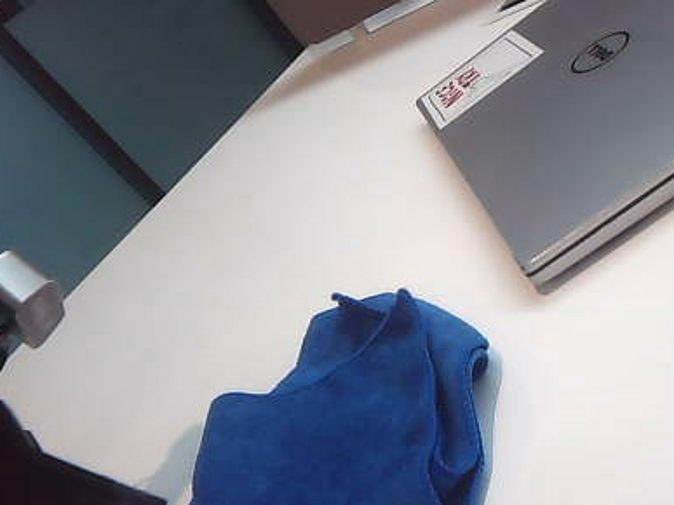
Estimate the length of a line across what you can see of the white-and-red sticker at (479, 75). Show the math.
Physical size ≈ 9.1 cm
Edge pixels: (429, 113), (528, 40)
Size in pixels = √((528 − 429)² + (113 − 40)²) = 123 px
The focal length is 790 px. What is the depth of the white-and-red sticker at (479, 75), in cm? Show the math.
Distance from the camera = focal length × physical size / size in pixels = 790 × 9.1 / 123 = 58.4 cm
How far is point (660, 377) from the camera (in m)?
0.29
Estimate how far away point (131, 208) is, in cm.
320.6
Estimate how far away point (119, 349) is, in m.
0.69
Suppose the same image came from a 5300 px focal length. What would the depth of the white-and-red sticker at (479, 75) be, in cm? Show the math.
Distance from the camera = focal length × physical size / size in pixels = 5300 × 9.1 / 123 = 392.1 cm
